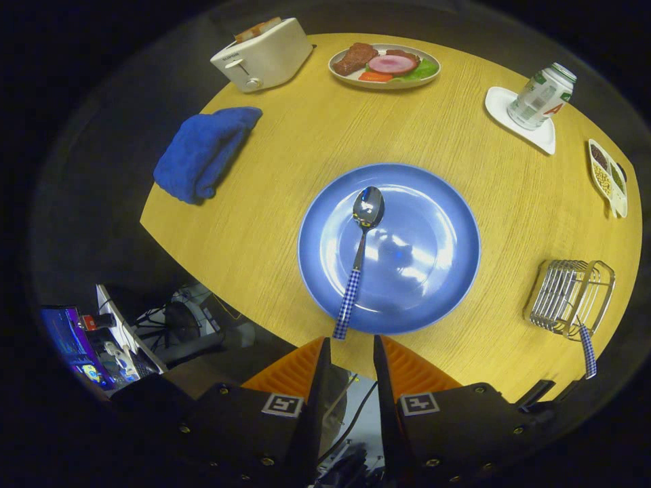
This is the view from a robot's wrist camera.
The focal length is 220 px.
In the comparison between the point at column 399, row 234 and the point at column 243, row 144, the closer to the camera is the point at column 399, row 234.
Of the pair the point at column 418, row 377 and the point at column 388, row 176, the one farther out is the point at column 388, row 176.
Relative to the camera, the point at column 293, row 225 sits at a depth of 286 millimeters.
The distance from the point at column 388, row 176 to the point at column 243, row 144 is 255 millimeters.
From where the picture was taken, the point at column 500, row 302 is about 203 millimeters away.
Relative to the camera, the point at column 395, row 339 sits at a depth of 239 millimeters.
